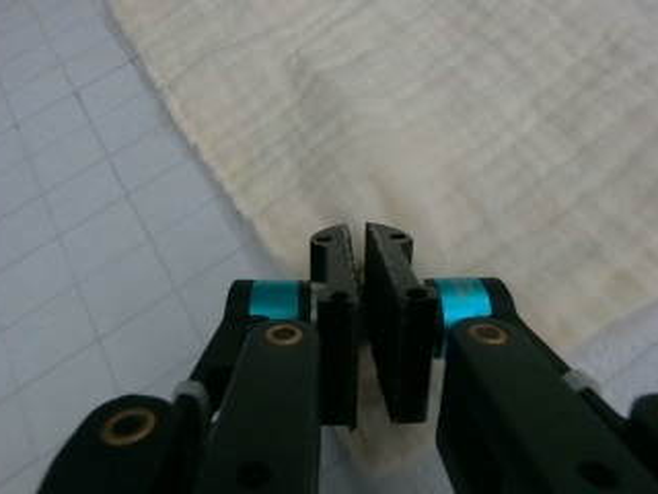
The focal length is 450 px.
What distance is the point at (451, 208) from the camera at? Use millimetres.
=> 121 millimetres, roughly.
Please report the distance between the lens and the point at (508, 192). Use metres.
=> About 0.122 metres from the camera.
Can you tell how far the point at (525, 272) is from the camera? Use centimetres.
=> 11.1 centimetres, roughly.
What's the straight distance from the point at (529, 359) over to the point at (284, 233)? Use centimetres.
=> approx 7.5 centimetres
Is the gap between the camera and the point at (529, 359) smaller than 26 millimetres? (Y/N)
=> N.
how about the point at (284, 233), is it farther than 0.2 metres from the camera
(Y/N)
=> N.
